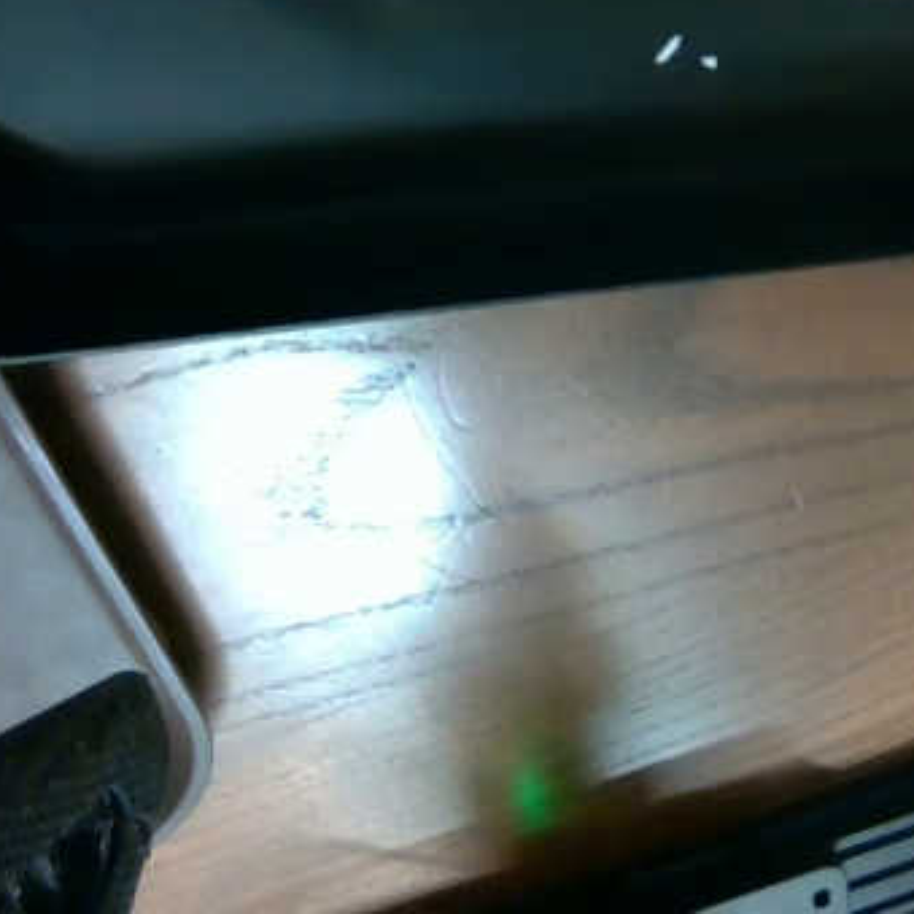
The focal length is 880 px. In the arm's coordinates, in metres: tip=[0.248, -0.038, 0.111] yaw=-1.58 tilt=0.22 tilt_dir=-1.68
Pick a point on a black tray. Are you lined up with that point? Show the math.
Black tray: at (111, 144)
Where the gripper would land: (463, 342)
Gap right in the picture ≈ -0.066 m
Gap up in the picture ≈ 0.048 m
Picture right, in the arm's axes = (cos(yaw), sin(yaw)) = (cos(-1.58), sin(-1.58)) = (-0.009, -1.000)
Picture up, in the arm's axes = (-sin(yaw), cos(yaw)) = (1.000, -0.009)
Move = gap right · picture right + gap up · picture up = -0.066 · (-0.009, -1.000) + 0.048 · (1.000, -0.009) = (0.049, 0.066) m
New position = tip + move = (0.248, -0.038) + (0.049, 0.066) = (0.297, 0.028) m
Length of the move = √(0.049² + 0.066²) = 0.082 m
Lined up (within 0.02 m)? 0.082 ≥ 0.02, so no
